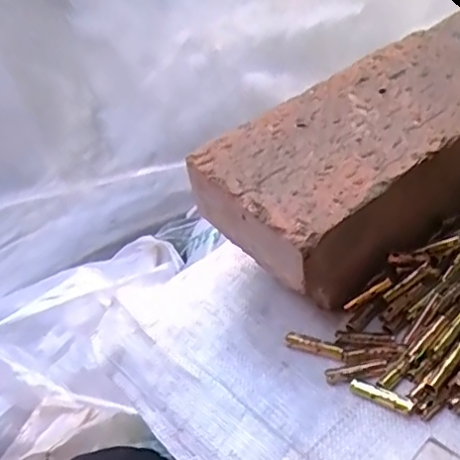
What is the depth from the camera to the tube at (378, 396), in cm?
34.9
